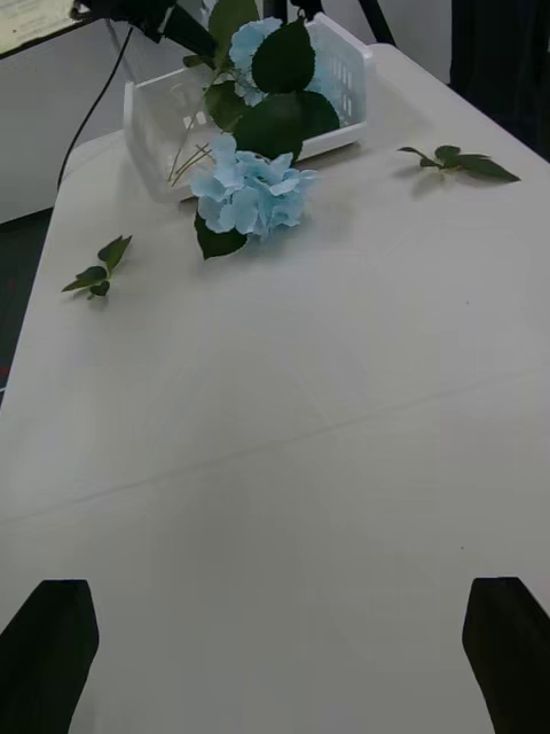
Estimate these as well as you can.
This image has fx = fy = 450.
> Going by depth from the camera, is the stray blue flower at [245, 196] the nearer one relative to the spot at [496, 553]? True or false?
False
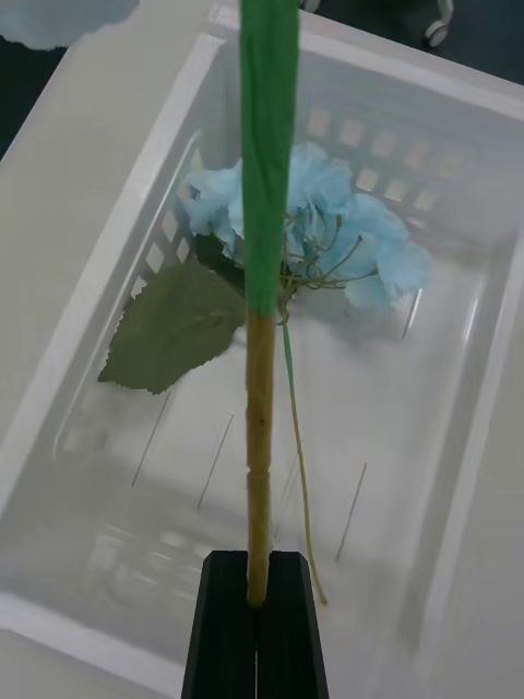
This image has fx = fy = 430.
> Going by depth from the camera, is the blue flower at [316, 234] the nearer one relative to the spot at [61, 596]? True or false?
False
